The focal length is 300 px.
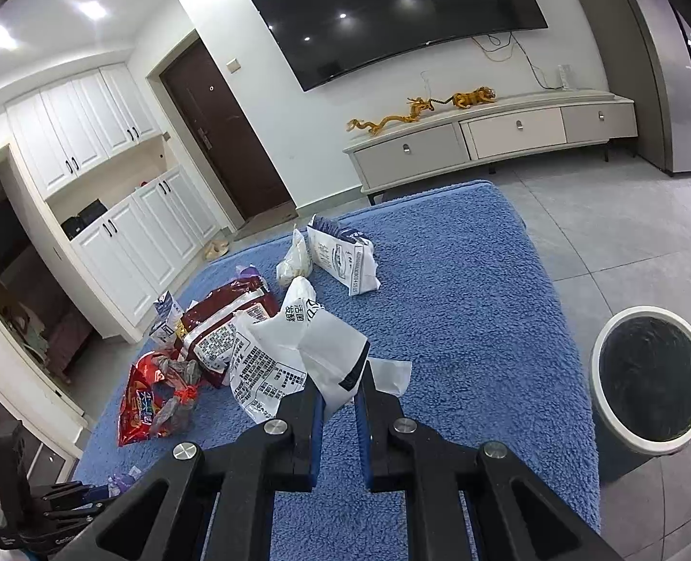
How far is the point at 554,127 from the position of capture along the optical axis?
3.700 ft

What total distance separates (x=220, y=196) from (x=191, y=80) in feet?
4.25

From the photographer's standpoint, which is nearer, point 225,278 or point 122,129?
point 225,278

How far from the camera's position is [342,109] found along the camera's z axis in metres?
1.59

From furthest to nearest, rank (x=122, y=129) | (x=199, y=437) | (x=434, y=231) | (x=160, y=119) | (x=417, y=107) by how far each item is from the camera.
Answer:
(x=160, y=119) → (x=122, y=129) → (x=417, y=107) → (x=434, y=231) → (x=199, y=437)

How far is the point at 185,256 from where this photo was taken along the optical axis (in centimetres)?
241.4

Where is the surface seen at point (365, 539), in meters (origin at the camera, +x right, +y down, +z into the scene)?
(0.012, 0.143, 0.116)

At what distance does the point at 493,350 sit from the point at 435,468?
0.484ft

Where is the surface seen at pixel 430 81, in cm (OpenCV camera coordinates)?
(49.5, -114.9, 136.9)

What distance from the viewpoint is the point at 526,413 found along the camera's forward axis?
0.450 ft

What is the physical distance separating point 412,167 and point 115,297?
220.9 centimetres

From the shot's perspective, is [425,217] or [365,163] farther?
[365,163]

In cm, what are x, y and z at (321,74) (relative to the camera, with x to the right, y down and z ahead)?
(-13.4, -121.1, 141.8)

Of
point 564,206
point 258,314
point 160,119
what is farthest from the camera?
point 160,119

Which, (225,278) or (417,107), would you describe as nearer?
(225,278)

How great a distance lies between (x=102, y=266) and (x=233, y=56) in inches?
69.09

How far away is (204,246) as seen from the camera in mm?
2652

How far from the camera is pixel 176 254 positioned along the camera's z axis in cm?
233.4

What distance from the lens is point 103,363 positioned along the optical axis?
190.3cm

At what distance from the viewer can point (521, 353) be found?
17.0cm

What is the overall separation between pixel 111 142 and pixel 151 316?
5.167ft

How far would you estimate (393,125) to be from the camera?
1506 mm

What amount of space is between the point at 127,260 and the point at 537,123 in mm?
2884
